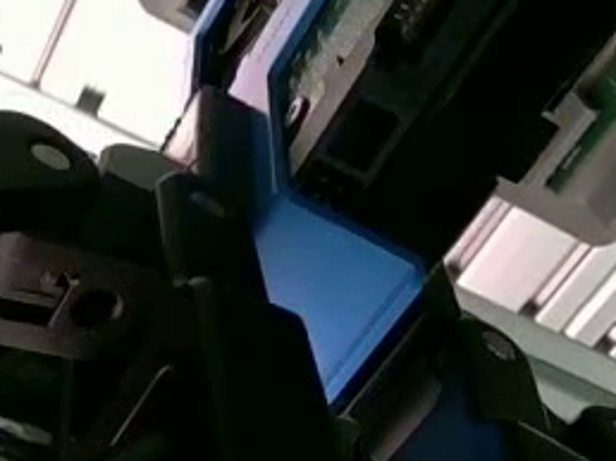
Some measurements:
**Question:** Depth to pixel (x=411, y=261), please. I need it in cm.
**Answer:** 13

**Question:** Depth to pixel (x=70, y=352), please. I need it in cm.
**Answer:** 10

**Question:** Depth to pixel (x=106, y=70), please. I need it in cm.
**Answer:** 34

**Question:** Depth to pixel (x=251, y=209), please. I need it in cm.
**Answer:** 13

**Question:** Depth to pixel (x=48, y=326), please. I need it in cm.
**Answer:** 10

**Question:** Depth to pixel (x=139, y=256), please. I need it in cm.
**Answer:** 11

